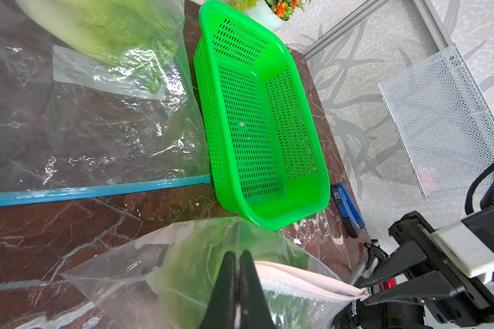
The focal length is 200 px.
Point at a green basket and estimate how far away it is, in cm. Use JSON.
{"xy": [267, 160], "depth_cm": 46.3}
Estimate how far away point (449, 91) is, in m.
0.57
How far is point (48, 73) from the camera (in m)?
0.25
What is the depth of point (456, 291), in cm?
19.7
